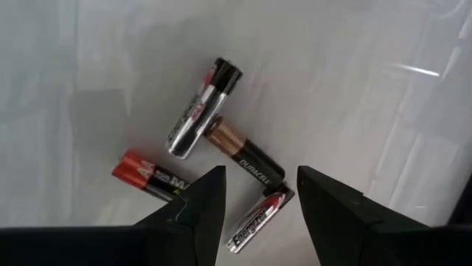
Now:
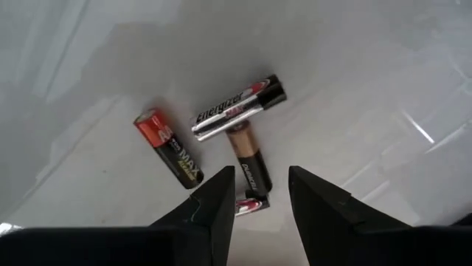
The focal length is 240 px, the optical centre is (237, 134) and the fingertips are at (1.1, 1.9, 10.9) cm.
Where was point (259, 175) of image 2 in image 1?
[264, 165]
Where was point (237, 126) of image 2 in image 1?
[211, 126]
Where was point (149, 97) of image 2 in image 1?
[115, 143]
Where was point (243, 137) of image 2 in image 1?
[222, 132]
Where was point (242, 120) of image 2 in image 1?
[214, 118]
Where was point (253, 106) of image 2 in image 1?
[216, 98]
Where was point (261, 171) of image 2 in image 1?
[265, 160]
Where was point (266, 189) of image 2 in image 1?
[280, 175]
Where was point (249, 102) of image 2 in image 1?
[210, 95]
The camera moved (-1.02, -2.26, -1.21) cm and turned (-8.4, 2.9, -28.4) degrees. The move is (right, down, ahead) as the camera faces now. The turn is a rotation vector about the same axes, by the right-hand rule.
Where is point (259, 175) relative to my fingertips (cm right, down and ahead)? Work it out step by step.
In image 1: (264, 165)
Lens distortion: small
With the camera's turn undone = (264, 165) rotated by (8.4, -2.9, 28.4) degrees = (243, 137)
Disparity in y = 137 − 175 = -38 px
Pixels from centre = 137 − 134 = 3 px
Depth = (focal length × move down − pixels from centre × move ahead) ÷ disparity = (240 × (-2.26) − 3 × (-1.21)) ÷ (-38) = (-542.4 − (-3.63)) ÷ (-38) = -538.77 ÷ (-38) = 14.2 cm
Right of the camera = (x − centre x) × depth ÷ focal length = (259 − 237) × 14.2 ÷ 240 = 1.3 cm
Down from the camera = (y − centre y) × depth ÷ focal length = (175 − 134) × 14.2 ÷ 240 = 2.4 cm
From the fingertips = (right, down, depth) − fingertips = (1.3, 2.4, 14.2) − (1.1, 1.9, 10.9) = (0.2, 0.5, 3.3) cm
Between the fingers? no
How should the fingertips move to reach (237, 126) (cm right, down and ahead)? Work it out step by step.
In image 1: (211, 126)
Lens distortion: small
With the camera's turn undone = (211, 126) rotated by (8.4, -2.9, 28.4) degrees = (214, 77)
Disparity in y = 77 − 126 = -49 px
Pixels from centre = 77 − 134 = -57 px
Depth = (focal length × move down − pixels from centre × move ahead) ÷ disparity = (240 × (-2.26) − (-57) × (-1.21)) ÷ (-49) = (-542.4 − 68.97) ÷ (-49) = -611.37 ÷ (-49) = 12.5 cm
Right of the camera = (x − centre x) × depth ÷ focal length = (237 − 237) × 12.5 ÷ 240 = 0.0 cm
Down from the camera = (y − centre y) × depth ÷ focal length = (126 − 134) × 12.5 ÷ 240 = -0.4 cm
From the fingertips = (right, down, depth) − fingertips = (0.0, -0.4, 12.5) − (1.1, 1.9, 10.9) = (-1.1, -2.3, 1.6) cm
Between the fingers? no
